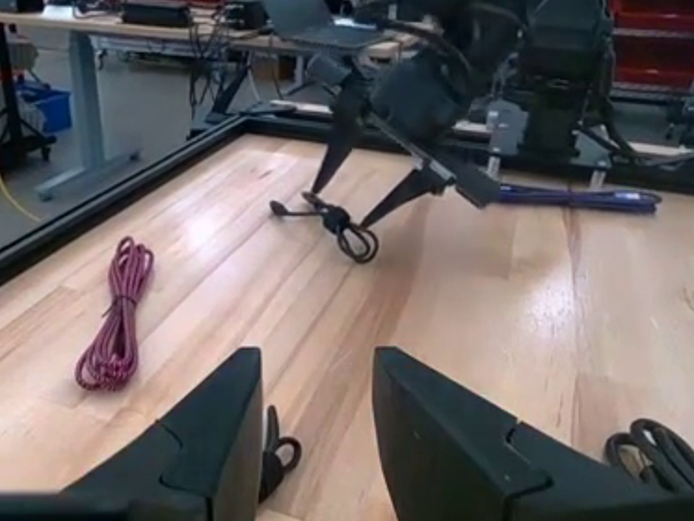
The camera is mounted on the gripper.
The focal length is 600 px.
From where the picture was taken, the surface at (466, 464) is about 7 cm away.
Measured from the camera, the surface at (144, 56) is 509 cm away.
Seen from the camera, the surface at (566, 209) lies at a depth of 62 cm.
